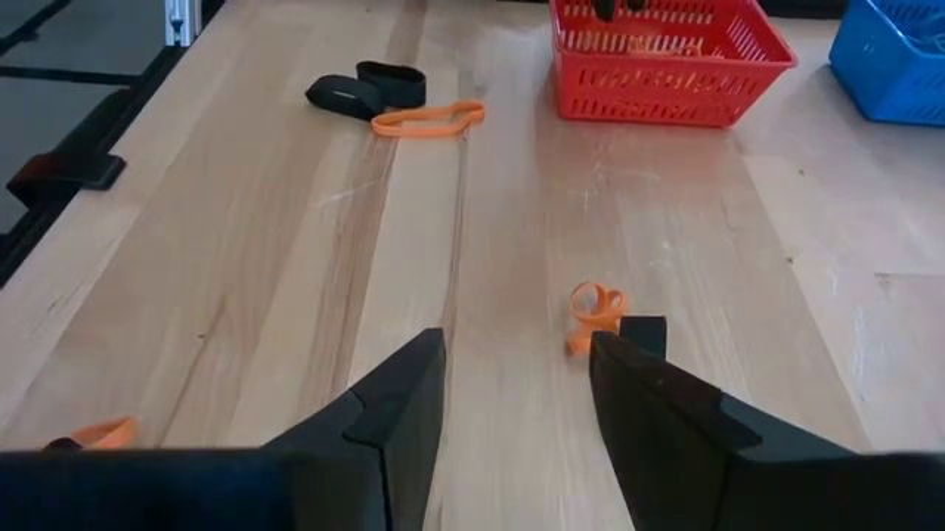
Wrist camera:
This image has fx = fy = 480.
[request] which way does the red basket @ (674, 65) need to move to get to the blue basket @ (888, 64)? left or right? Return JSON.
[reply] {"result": "right"}
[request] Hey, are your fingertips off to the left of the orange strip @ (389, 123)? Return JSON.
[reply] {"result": false}
